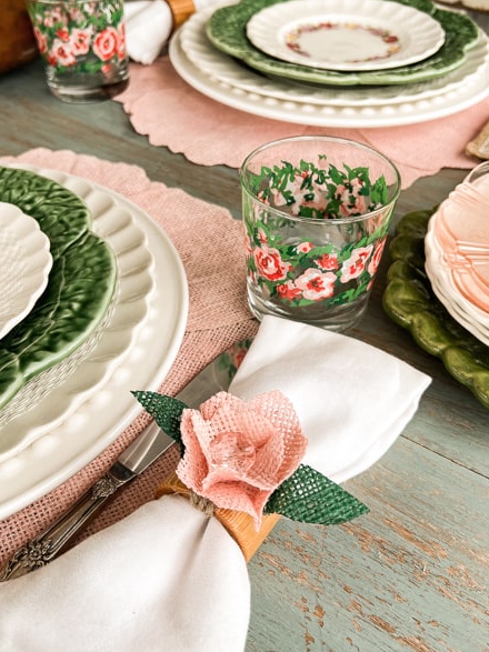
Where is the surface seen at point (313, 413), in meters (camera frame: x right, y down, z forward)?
(0.04, 0.05, 0.40)

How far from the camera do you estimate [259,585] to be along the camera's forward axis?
36cm

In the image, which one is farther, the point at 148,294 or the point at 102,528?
the point at 148,294

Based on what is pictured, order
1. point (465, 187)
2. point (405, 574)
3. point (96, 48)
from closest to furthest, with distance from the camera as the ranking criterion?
point (405, 574), point (465, 187), point (96, 48)

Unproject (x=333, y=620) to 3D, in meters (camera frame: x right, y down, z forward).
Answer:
(0.04, 0.14, 0.34)

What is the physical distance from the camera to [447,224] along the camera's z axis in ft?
1.62

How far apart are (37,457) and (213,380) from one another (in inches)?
4.8

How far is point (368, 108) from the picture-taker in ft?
2.23

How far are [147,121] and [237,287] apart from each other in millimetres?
299

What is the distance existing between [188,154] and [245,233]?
0.25 meters

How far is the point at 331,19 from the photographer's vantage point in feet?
2.75

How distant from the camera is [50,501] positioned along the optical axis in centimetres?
38

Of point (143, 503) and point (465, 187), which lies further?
point (465, 187)

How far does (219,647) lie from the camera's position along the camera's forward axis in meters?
0.30

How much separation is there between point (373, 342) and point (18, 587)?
28 centimetres

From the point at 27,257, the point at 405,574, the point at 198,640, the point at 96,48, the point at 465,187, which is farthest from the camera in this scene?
the point at 96,48

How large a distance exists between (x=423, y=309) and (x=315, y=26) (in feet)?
1.63

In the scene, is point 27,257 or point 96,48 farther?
point 96,48

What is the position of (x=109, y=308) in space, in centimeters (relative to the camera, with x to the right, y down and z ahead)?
(-8, -1, 41)

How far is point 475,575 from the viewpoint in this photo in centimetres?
36

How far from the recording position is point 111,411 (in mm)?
395

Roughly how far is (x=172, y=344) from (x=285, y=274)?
88mm

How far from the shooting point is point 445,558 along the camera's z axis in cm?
37
